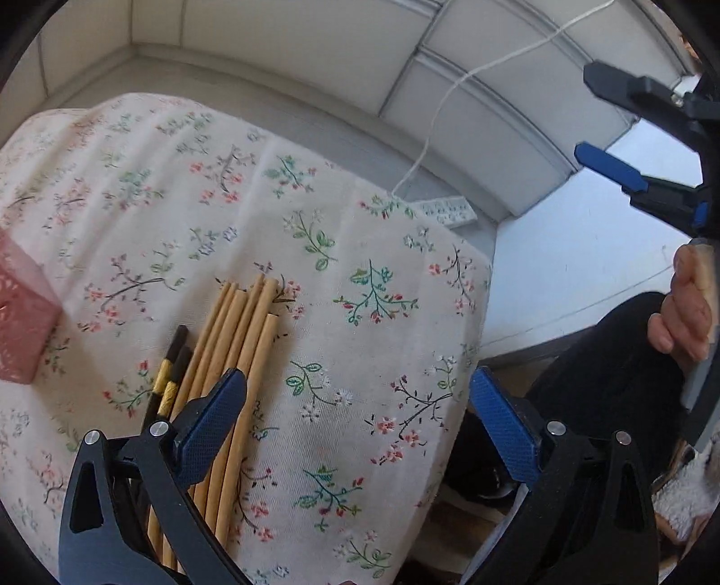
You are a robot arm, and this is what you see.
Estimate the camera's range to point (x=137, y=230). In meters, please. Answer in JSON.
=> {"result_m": 0.137}
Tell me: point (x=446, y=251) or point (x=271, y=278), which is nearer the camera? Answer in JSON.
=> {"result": "point (x=271, y=278)"}
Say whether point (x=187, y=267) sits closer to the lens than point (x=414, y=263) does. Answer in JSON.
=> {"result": true}
